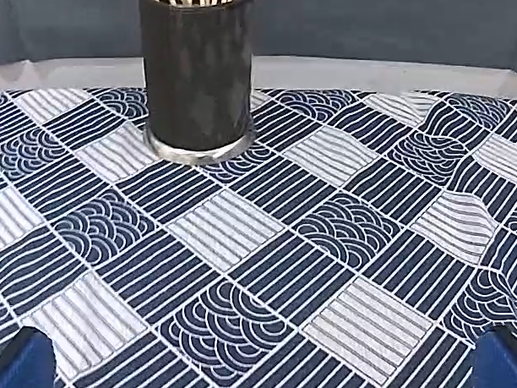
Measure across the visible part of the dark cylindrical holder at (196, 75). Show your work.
Real size: about 9.9 cm
Edges: (144, 74), (250, 68)
Size in the image = sqrt((250 - 144)^2 + (74 - 68)^2) = 106 px
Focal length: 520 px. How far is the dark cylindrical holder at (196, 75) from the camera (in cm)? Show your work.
Distance = focal length * real size / size in the image = 520 * 9.9 / 106 = 48.6 cm
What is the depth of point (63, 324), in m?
0.358
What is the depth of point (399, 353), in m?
0.353
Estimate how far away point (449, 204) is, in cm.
47.7
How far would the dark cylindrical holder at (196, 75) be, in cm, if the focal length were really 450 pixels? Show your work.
Distance = focal length * real size / size in the image = 450 * 9.9 / 106 = 42.0 cm
